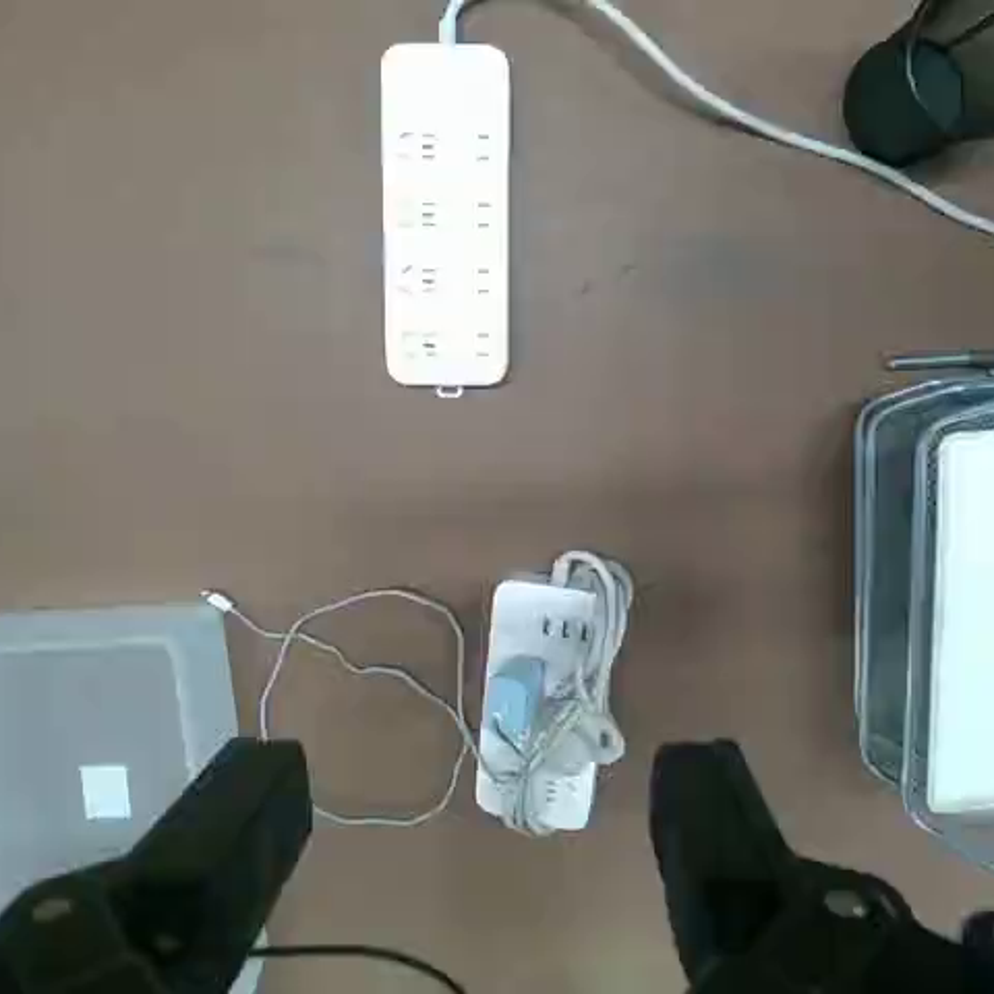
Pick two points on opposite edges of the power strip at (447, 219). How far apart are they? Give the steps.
Actual size ≈ 7.9 cm
Endpoints: (384, 219), (506, 219)
Apparent size = 506 − 384 = 122 px
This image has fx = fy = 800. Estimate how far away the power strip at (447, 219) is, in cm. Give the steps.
Distance from the camera = focal length × actual size / apparent size = 800 × 7.9 / 122 = 51.8 cm
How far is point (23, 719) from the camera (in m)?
0.607
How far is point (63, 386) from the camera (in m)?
0.552
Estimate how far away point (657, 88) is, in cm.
52.3
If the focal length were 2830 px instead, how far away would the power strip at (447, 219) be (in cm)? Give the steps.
Distance from the camera = focal length × actual size / apparent size = 2830 × 7.9 / 122 = 183.3 cm
